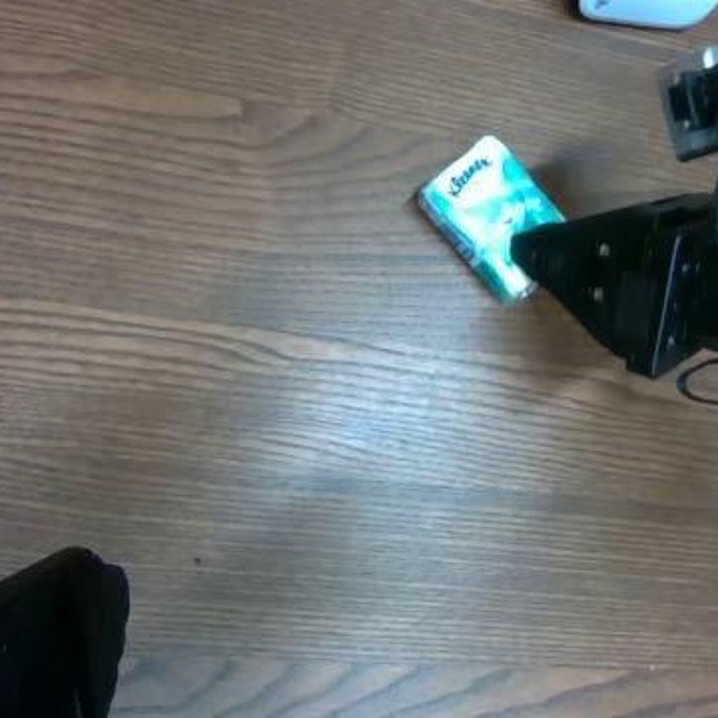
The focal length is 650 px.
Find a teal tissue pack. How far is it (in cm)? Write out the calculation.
Position in the image: (485, 202)
Opposite edges: (461, 252), (537, 188)
Span in pixels = sqrt((537 - 461)**2 + (252 - 188)**2) = 99 px
Actual span ~ 5.3 cm
Distance = focal length * actual span / span in pixels = 650 * 5.3 / 99 = 34.8 cm
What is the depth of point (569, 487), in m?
0.36
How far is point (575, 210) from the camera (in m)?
0.38
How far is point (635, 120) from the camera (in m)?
0.40
